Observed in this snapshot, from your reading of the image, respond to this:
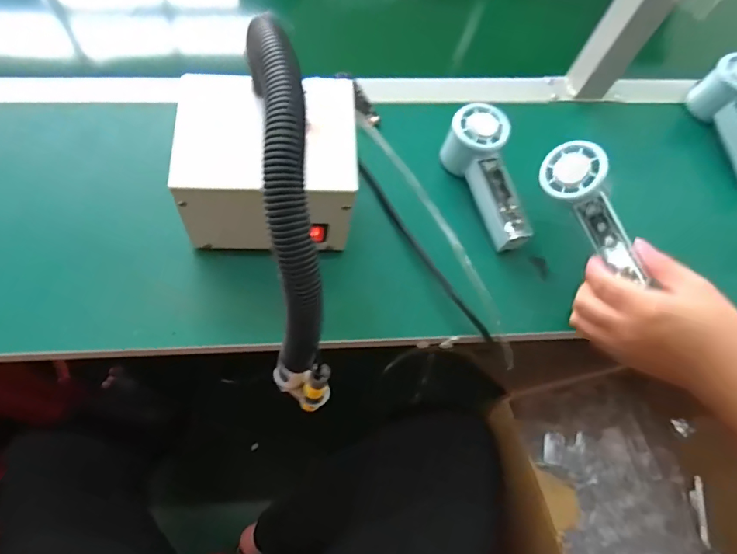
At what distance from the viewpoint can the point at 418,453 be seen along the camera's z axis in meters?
0.597

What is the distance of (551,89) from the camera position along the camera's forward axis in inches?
25.74

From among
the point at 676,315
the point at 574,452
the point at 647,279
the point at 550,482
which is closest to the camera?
the point at 676,315

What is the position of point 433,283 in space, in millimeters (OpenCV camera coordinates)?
(65, 8, 510)

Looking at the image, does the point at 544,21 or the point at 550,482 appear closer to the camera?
the point at 550,482

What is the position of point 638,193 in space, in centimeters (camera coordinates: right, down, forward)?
(34.0, -10.4, 66.1)

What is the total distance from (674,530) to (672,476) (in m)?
0.086

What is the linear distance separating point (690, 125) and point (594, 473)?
0.549 meters

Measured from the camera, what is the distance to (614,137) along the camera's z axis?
26.28 inches

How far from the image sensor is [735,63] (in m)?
0.620

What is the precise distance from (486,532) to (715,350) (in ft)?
1.055

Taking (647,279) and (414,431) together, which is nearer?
(647,279)

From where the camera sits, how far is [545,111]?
672mm

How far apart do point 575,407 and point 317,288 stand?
0.706 meters

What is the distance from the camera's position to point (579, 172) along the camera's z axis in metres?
0.482

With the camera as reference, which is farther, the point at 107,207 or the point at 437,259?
the point at 107,207

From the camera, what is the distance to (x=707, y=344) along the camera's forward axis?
40.0cm

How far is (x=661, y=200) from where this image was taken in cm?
65.8

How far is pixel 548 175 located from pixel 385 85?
243mm

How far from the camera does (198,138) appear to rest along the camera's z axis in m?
0.424

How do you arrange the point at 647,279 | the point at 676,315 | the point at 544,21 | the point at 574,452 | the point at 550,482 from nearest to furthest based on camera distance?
the point at 676,315 → the point at 647,279 → the point at 550,482 → the point at 574,452 → the point at 544,21

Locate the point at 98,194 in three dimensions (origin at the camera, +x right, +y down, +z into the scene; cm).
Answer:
(-37.4, -11.3, 63.2)

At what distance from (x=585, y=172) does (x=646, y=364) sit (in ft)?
0.595
